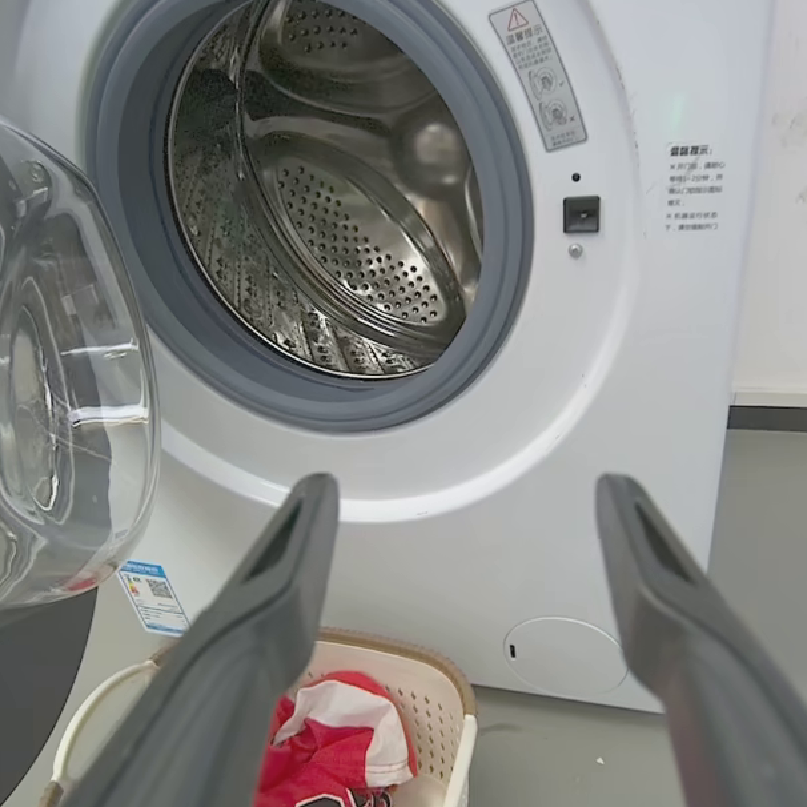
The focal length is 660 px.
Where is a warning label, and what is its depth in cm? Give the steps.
Pixel: (693, 165)
Edges: (693, 230), (697, 144)
Span in pixels = sqrt((697 - 693)**2 + (230 - 144)**2) = 86 px
Actual span ~ 4.5 cm
Distance = focal length * actual span / span in pixels = 660 * 4.5 / 86 = 34.5 cm
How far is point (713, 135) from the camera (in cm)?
34.9
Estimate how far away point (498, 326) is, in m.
0.461
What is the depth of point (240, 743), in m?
0.071
